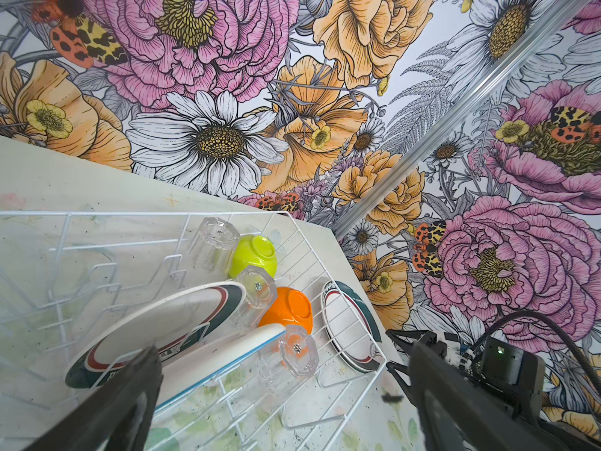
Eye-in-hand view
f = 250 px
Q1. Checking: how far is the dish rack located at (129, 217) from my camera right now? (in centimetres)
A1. 43.1 centimetres.

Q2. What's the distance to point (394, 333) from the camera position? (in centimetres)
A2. 53.0 centimetres.

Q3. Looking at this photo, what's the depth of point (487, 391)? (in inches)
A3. 16.7 inches.

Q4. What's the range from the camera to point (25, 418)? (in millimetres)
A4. 230 millimetres.

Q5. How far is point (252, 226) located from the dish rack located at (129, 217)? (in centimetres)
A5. 28.2 centimetres.

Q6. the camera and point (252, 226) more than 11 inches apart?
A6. Yes.

